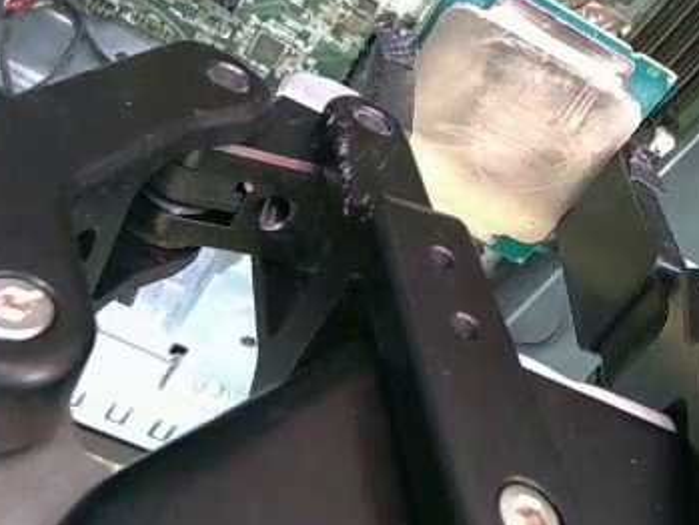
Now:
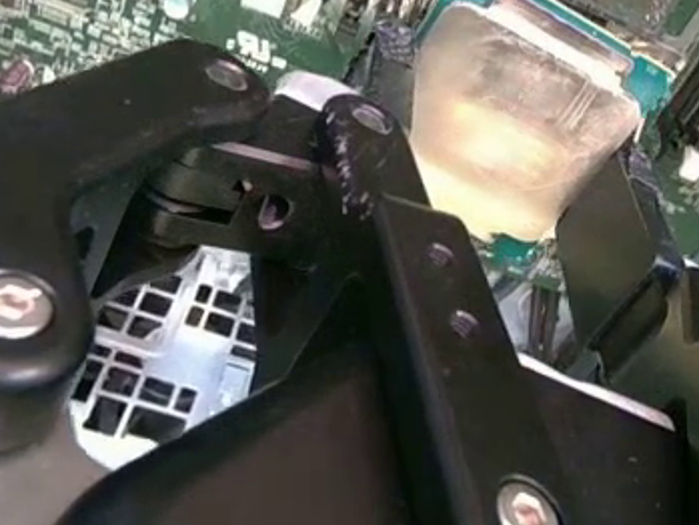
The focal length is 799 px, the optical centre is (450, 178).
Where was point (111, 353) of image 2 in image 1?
hidden
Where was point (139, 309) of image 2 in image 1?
hidden
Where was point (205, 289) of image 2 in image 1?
hidden
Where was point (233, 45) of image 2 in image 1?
out of view
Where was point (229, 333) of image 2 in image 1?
hidden
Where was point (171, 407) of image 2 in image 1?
hidden
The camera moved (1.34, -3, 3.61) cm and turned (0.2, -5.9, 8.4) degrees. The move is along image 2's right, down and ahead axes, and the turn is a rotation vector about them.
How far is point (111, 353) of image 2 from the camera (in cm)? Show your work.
In image 1: hidden, so can't triangulate
Estimated depth ≈ 29.1 cm
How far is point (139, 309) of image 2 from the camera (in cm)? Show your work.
In image 1: hidden, so can't triangulate
Estimated depth ≈ 31.1 cm
